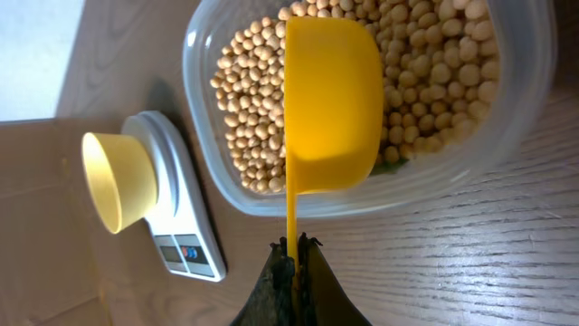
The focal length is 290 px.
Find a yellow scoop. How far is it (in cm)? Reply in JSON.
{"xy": [335, 93], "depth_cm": 9.2}
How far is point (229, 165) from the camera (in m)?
0.175
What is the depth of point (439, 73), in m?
0.103
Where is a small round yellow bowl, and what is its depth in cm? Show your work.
Position in the image: (119, 172)
Endpoints: (108, 134), (133, 222)
Size in the image = sqrt((133 - 108)^2 + (222 - 134)^2) = 91 px
Physical size: about 10.1 cm
Distance = focal length * physical size / size in the image = 290 * 10.1 / 91 = 32.2 cm
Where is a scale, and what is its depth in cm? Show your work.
Position in the image: (179, 226)
Endpoints: (143, 111), (196, 278)
Size in the image = sqrt((196 - 143)^2 + (278 - 111)^2) = 175 px
Physical size: about 21.7 cm
Distance = focal length * physical size / size in the image = 290 * 21.7 / 175 = 36.0 cm
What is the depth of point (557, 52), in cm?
11.7
